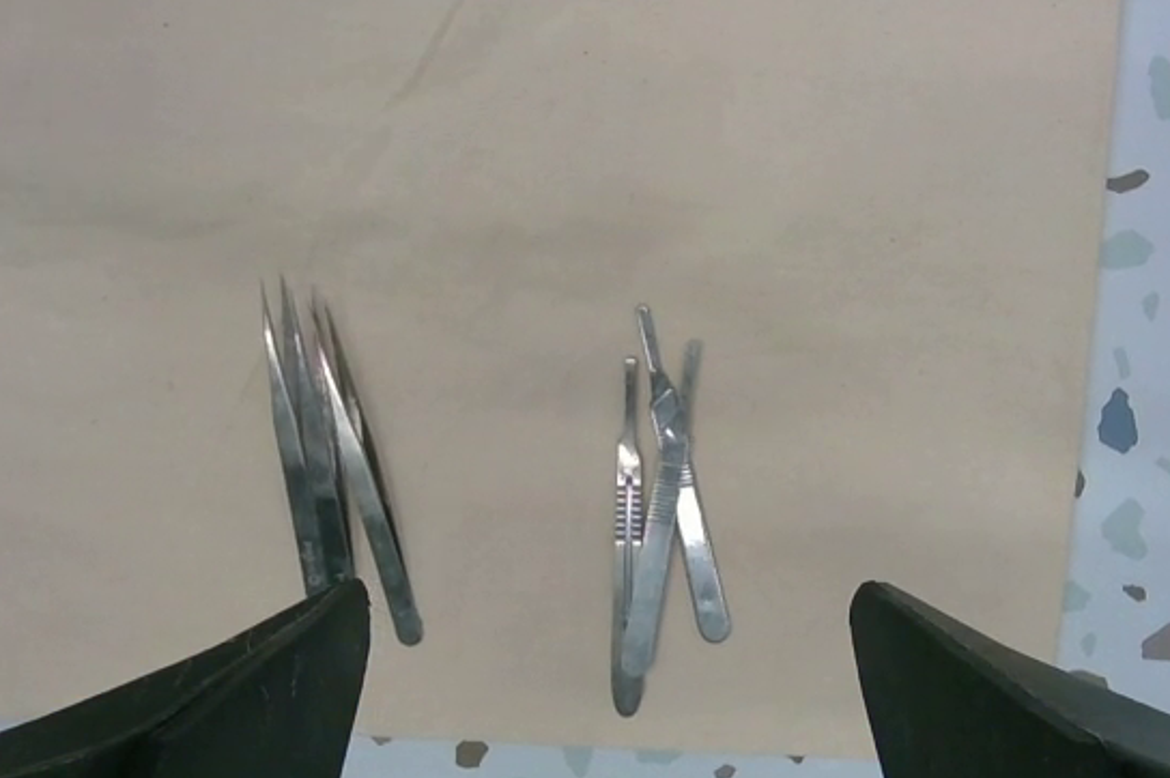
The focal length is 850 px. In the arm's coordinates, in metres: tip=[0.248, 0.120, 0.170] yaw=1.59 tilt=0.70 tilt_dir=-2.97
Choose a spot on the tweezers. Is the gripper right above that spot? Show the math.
Tweezers: at (330, 460)
Spot straight below the gripper: (671, 469)
Gap right in the image ≈ -0.126 m
Gap up in the image ≈ 0.001 m
Image right, in the arm's axes = (cos(yaw), sin(yaw)) = (cos(1.59), sin(1.59)) = (-0.019, 1.000)
Image up, in the arm's axes = (-sin(yaw), cos(yaw)) = (-1.000, -0.019)
Move = gap right × image right + gap up × image up = -0.126 × (-0.019, 1.000) + 0.001 × (-1.000, -0.019) = (0.001, -0.126) m
New position = tip + move = (0.248, 0.120) + (0.001, -0.126) = (0.249, -0.006) m
Length of the move = √(0.001² + (-0.126)²) = 0.126 m
Lined up (within 0.02 m)? 0.126 ≥ 0.02, so no
